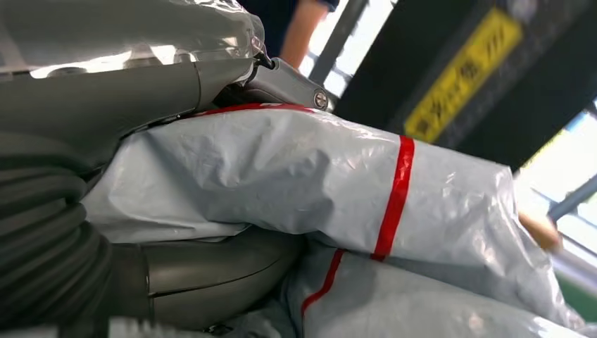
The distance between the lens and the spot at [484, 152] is 8.2 inches.
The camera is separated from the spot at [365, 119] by 8.9 inches.
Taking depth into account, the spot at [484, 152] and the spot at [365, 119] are 3.3 inches apart.
